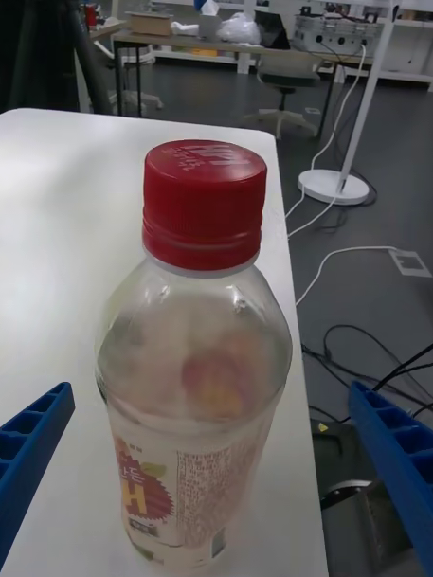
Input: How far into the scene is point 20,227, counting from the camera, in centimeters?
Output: Approximately 45.3 centimeters
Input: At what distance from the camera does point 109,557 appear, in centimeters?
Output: Approximately 19.9 centimeters
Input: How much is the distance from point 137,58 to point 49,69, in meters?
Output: Approximately 1.735 meters
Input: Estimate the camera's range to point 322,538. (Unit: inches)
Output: Approximately 8.4 inches
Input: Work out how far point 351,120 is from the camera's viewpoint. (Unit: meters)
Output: Approximately 3.645 meters
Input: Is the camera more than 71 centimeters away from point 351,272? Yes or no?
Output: Yes
